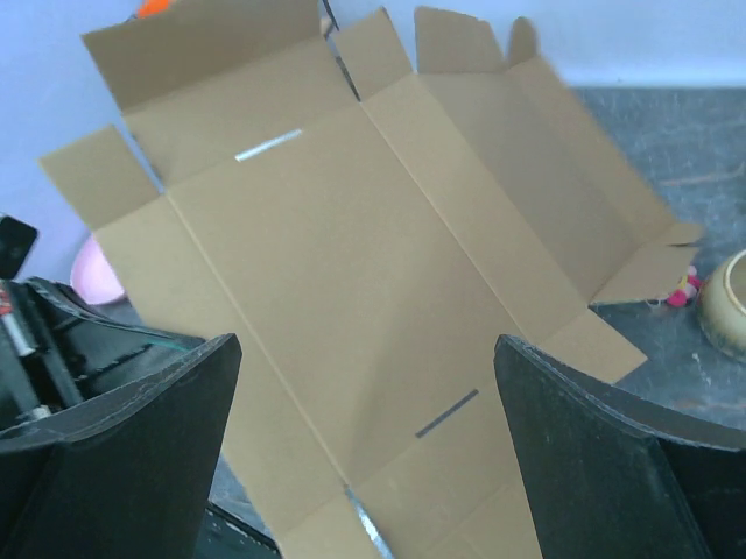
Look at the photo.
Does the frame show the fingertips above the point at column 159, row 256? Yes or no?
No.
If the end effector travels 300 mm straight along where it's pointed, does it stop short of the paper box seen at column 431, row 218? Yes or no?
no
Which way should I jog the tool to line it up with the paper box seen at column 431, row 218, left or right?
Confirmed: right.
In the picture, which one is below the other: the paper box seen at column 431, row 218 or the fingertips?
The fingertips appear below the paper box seen at column 431, row 218 in the picture.
